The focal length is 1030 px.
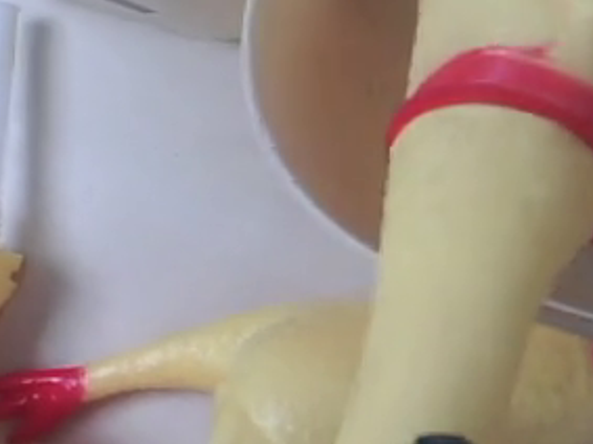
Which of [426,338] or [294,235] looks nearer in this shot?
[426,338]

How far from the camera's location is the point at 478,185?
0.199m

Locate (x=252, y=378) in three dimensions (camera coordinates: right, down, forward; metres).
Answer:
(-0.013, 0.046, 0.301)

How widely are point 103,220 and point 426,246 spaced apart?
0.214 m

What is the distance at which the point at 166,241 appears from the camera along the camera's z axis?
0.383 meters

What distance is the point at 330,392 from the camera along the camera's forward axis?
0.293 m

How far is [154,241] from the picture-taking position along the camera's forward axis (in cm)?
38.4

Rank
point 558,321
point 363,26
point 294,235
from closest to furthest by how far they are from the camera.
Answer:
1. point 558,321
2. point 363,26
3. point 294,235

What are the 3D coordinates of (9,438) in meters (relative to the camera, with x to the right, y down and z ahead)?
(-0.110, 0.083, 0.385)

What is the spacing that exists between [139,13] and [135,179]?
0.203 feet

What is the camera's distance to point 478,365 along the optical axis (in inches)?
7.55

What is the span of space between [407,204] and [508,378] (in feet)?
0.123

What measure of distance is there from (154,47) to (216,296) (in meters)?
0.099

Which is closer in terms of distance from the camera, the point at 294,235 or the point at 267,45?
the point at 267,45

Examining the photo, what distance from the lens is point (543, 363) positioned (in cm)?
30.1

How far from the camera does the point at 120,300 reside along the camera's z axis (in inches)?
15.15

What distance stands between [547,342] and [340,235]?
4.25 inches

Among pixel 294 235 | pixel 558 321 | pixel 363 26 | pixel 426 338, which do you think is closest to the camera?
pixel 426 338

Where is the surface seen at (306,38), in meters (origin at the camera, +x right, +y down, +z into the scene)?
(0.002, -0.044, 0.250)

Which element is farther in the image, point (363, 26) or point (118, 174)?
point (118, 174)

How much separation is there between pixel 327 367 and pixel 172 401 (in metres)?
0.101

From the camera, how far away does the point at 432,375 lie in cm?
19.0

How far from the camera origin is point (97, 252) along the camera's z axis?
389mm
